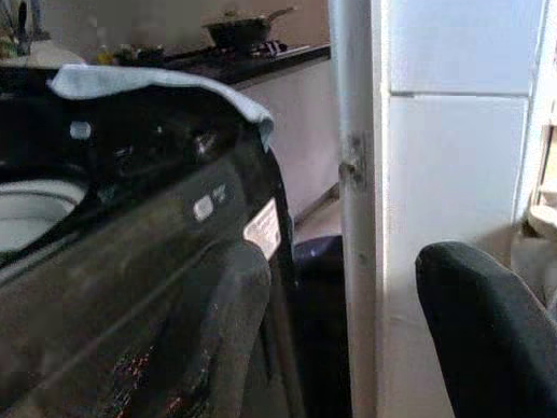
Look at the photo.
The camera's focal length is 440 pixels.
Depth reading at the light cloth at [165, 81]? From the look of it, the light cloth at [165, 81] is 43.9 cm from the camera.
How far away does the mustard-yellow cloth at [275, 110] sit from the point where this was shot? I can't see the mustard-yellow cloth here.
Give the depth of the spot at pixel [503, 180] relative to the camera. The photo places the spot at pixel [503, 180] at a depth of 39.5 cm.
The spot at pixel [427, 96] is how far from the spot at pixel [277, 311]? Measured in 3D, the distance from the spot at pixel [277, 311] to the spot at pixel [427, 96] is 26.7 cm.
